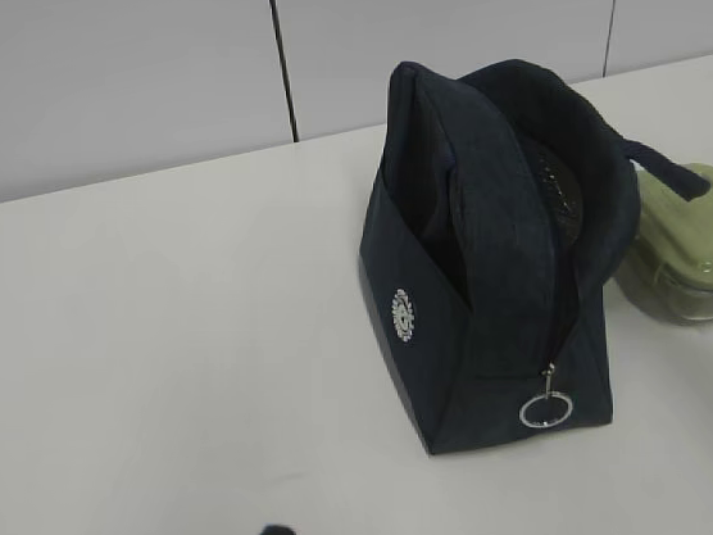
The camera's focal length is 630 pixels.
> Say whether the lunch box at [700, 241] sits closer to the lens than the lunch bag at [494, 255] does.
no
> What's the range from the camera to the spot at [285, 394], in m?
0.412 metres
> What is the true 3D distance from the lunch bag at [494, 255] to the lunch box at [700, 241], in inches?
7.2 inches
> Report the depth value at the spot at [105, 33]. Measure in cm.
52.5 centimetres
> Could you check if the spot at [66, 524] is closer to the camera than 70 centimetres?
yes
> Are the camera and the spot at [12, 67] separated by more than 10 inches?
yes
